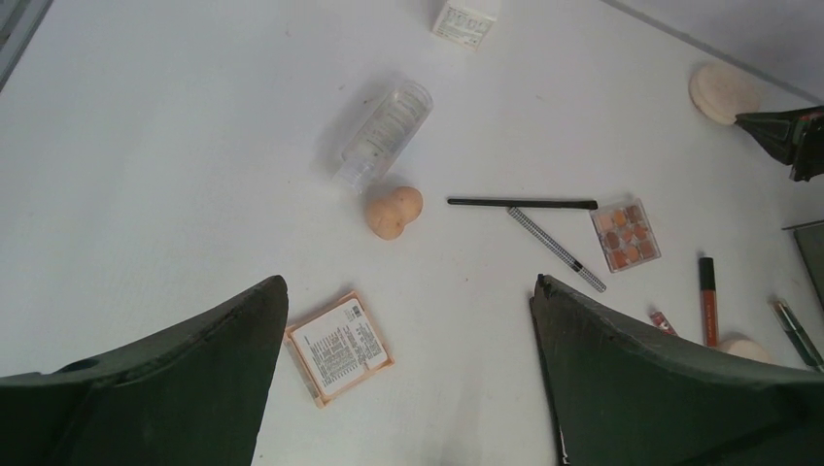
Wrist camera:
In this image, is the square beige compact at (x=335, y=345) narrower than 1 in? No.
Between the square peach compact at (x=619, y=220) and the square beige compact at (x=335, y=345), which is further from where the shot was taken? The square peach compact is more distant.
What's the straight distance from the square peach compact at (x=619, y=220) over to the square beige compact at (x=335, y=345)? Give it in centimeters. They're about 33.0 cm apart.
